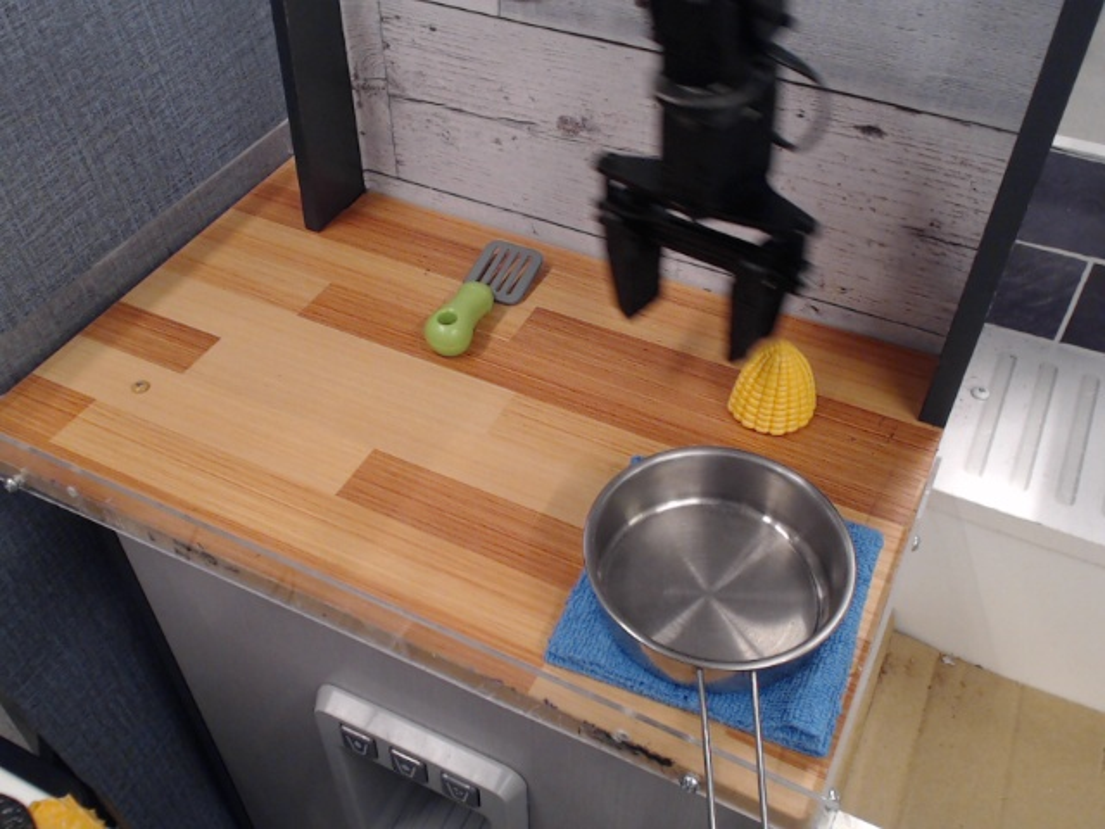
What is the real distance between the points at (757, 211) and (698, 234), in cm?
3.2
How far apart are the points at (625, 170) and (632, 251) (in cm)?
3.5
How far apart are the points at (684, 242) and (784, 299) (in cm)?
4.8
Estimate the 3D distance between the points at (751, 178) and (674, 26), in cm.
7.4
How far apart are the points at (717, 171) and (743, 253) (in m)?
0.036
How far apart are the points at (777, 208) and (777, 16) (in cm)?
7.1
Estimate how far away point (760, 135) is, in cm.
41.8
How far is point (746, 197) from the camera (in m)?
0.421
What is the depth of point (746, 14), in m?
0.376
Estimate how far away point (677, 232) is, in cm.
44.0
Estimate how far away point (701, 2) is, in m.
0.370
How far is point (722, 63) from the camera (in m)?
0.380
